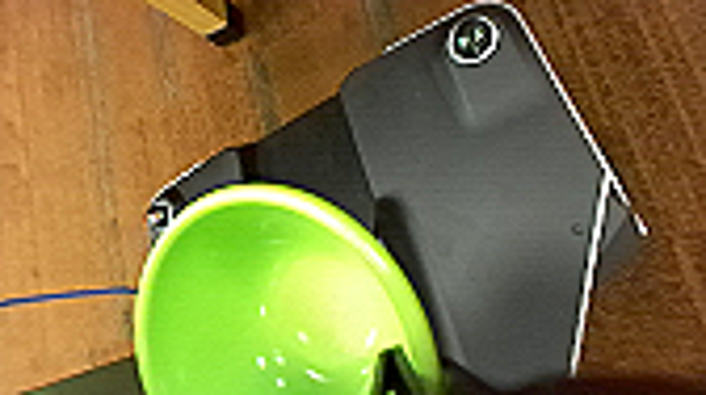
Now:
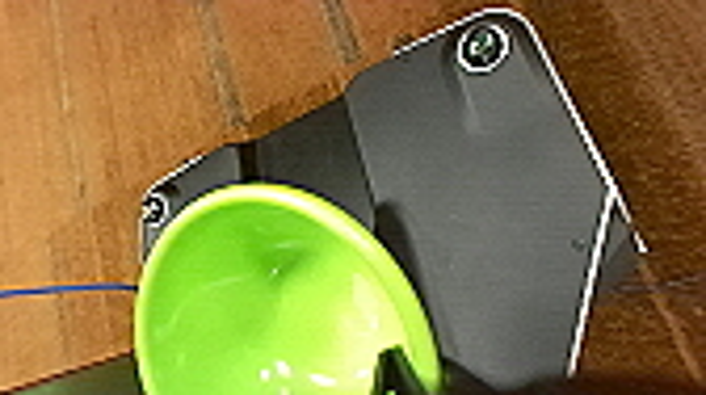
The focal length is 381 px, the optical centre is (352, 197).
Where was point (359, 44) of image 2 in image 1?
hidden
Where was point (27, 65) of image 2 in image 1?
[56, 84]
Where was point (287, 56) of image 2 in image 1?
hidden
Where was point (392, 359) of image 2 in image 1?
on the gripper
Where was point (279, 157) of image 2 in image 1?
on the gripper
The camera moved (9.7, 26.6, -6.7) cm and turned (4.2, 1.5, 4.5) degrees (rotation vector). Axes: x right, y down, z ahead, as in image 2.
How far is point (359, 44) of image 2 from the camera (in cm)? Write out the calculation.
Same point in image 1: hidden, so can't triangulate
Depth by eye: about 82.4 cm
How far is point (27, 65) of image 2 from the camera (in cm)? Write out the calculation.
Same point in image 1: (56, 84)
Lens distortion: small
With the camera's turn undone = (56, 84) rotated by (-4.2, -1.5, -4.5) degrees = (38, 136)
Disparity in y = 136 - 65 = 71 px
Pixels from centre = 136 - 197 = -61 px
Depth = (focal length * move down - pixels from centre * move ahead) / disparity = (381 * 26.6 - (-61) * (-6.7)) / 71 = (10134.6 - 408.7) / 71 = 9725.9 / 71 = 137.0 cm
